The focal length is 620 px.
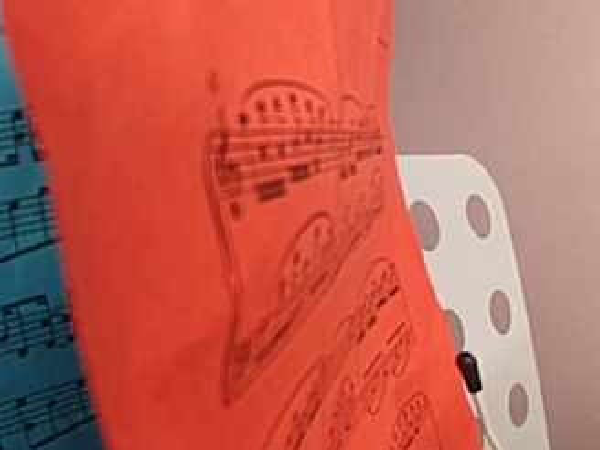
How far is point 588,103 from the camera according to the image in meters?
0.59

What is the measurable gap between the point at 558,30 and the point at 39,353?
2.047ft

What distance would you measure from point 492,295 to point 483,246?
0.86 inches

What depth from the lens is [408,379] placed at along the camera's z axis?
18.9 cm

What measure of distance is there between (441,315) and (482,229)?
6.0 centimetres

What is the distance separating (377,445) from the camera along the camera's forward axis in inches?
6.49

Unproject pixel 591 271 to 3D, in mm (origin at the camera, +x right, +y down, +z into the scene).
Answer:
(322, 46, 628)

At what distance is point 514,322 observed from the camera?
26.7cm

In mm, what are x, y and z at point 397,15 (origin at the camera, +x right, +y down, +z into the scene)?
(122, -260, 732)

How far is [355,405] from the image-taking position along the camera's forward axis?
16.0 centimetres

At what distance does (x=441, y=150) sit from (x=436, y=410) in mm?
573

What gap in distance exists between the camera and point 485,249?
0.26 m

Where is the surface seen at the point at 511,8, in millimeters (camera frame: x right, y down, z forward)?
(232, -240, 626)

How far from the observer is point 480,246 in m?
0.26

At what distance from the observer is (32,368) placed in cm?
11.3

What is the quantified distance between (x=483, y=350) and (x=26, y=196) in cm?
19.7

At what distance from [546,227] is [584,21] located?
9.10 inches

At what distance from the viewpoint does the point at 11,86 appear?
106mm
